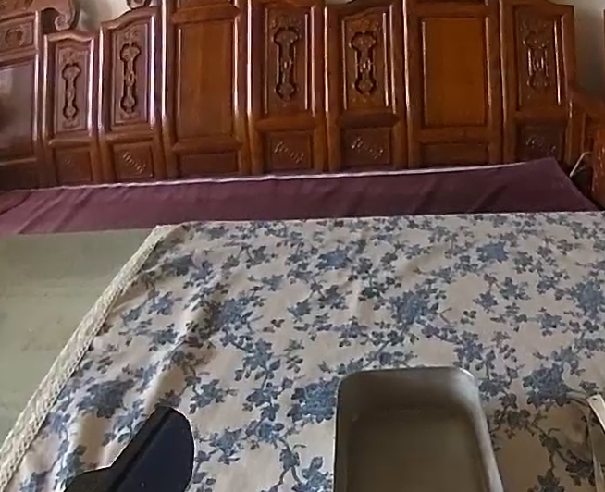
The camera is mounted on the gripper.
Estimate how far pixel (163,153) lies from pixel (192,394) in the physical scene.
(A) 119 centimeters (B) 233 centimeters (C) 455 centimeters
(A) 119 centimeters

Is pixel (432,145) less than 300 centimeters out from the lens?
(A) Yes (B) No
(A) Yes

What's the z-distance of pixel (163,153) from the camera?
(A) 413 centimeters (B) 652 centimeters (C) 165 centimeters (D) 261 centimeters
(C) 165 centimeters

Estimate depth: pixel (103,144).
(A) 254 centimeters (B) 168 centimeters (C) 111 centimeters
(B) 168 centimeters

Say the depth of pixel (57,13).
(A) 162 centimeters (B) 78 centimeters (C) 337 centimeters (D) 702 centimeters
(A) 162 centimeters

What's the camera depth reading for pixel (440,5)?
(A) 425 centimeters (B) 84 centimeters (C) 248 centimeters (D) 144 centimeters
(D) 144 centimeters

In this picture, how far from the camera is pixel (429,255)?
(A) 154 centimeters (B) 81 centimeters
(B) 81 centimeters

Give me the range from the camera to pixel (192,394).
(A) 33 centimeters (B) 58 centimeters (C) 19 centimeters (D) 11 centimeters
(B) 58 centimeters

